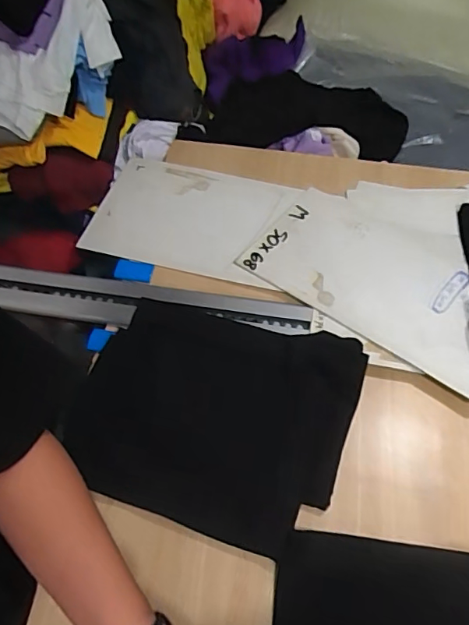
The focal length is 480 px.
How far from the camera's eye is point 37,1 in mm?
844

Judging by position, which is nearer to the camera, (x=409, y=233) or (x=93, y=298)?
(x=93, y=298)

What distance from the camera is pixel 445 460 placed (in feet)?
2.36

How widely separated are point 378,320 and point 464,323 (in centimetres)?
14.4

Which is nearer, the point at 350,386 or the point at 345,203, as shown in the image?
the point at 350,386

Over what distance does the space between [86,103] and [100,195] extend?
0.18 m

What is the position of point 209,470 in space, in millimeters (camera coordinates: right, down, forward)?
(-36, 229, 700)

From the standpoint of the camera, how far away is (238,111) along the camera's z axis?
131.5 cm

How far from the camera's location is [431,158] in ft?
3.96

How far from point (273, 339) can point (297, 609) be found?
37.7cm

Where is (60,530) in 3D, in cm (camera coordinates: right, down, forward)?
(-15.0, 18.8, 41.7)

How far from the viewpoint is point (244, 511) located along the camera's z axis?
2.181ft

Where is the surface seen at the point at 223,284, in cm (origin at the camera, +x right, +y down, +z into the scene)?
(-2.0, -5.0, 86.8)

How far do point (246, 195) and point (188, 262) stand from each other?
0.649 feet

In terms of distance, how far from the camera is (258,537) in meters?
0.65

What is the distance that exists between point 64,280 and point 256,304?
0.34 metres

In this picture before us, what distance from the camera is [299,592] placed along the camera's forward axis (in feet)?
2.02

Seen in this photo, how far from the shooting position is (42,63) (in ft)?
2.85

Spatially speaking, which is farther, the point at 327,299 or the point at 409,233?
the point at 409,233

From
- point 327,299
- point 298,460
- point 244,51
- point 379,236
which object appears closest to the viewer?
point 298,460

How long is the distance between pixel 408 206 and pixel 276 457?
575 millimetres

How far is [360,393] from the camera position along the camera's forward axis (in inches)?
28.95

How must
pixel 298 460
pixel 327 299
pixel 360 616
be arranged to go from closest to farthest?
pixel 360 616 → pixel 298 460 → pixel 327 299
